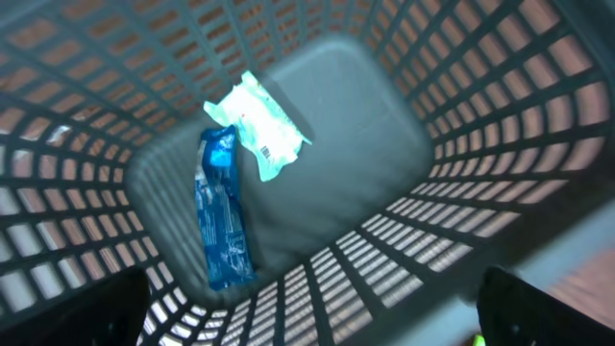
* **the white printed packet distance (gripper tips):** 31 centimetres
